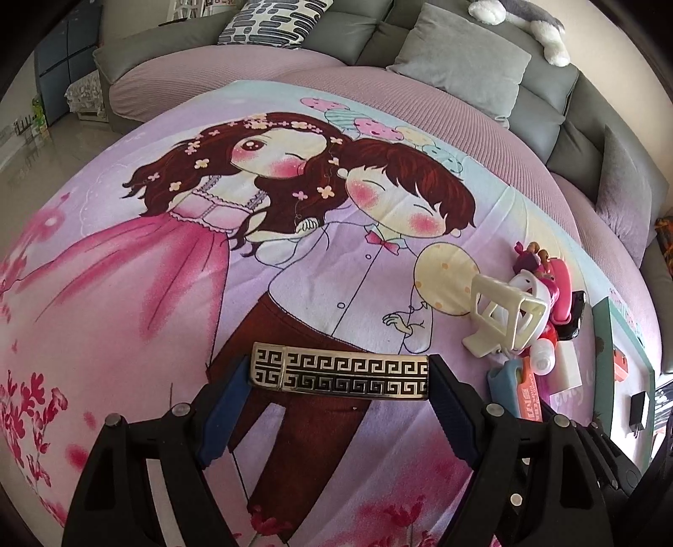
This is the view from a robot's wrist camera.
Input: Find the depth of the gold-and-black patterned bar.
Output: 10.3 centimeters
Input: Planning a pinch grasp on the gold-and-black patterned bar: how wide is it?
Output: 1.8 centimeters
